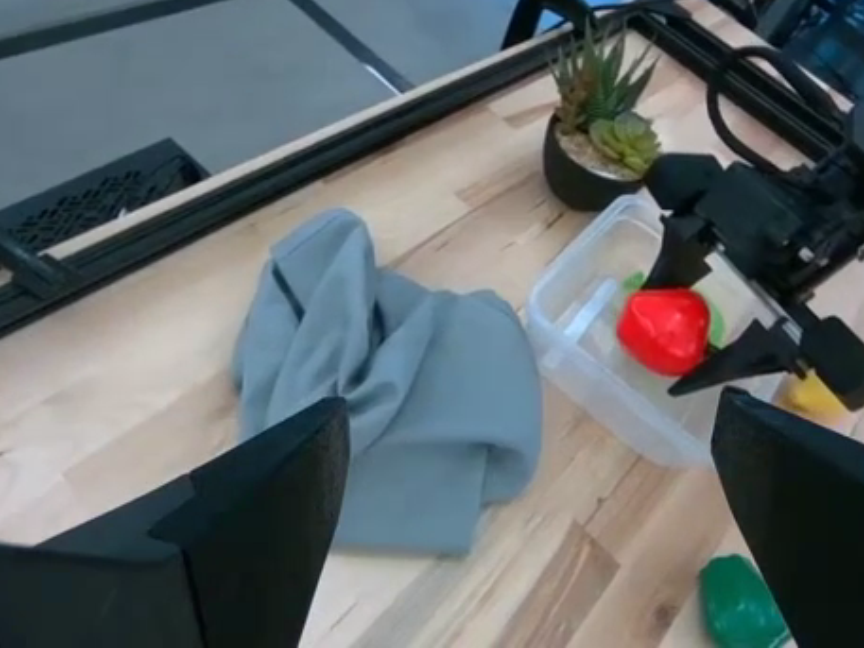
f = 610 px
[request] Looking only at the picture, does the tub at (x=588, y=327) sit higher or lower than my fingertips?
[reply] In the picture, the tub at (x=588, y=327) appears higher than the fingertips.
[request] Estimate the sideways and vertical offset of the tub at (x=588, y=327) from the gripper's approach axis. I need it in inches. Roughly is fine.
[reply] Move 3 inches right and 5 inches down.
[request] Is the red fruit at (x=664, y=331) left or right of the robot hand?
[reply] Confirmed: right.
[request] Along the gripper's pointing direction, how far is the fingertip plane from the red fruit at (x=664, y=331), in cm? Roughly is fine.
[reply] 27 centimetres more.
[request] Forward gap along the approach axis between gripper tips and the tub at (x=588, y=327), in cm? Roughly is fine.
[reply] Roughly 36 centimetres ahead of the tips.
